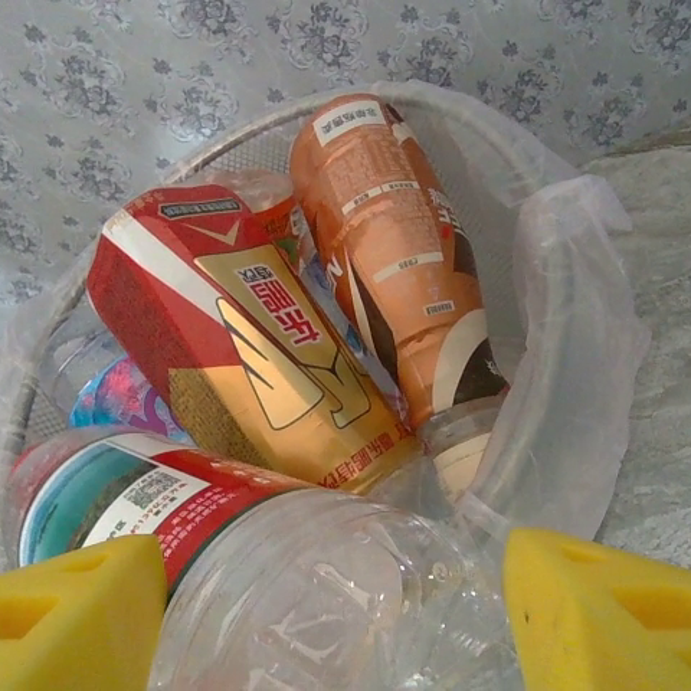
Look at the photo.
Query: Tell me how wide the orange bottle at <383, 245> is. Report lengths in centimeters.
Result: 5.2
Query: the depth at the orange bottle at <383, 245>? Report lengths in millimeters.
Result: 201
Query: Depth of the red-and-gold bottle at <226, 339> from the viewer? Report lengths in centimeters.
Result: 18.9
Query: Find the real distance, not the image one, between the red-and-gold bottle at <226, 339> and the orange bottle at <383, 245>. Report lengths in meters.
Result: 0.064
